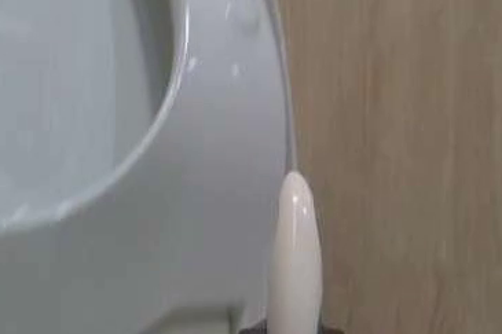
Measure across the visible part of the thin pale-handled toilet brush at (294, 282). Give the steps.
Actual span ≈ 2.1 cm
Edges: (270, 280), (322, 285)
Apparent span = √((322 − 270)² + (285 − 280)²) = 52 px
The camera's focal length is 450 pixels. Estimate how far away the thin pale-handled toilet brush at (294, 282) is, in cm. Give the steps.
Depth = focal length × actual span ÷ apparent span = 450 × 2.1 ÷ 52 = 18.2 cm
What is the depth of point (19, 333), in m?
0.214
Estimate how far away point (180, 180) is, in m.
0.259
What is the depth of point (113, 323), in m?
0.244
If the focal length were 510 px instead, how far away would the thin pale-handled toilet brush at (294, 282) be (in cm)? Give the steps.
Depth = focal length × actual span ÷ apparent span = 510 × 2.1 ÷ 52 = 20.6 cm
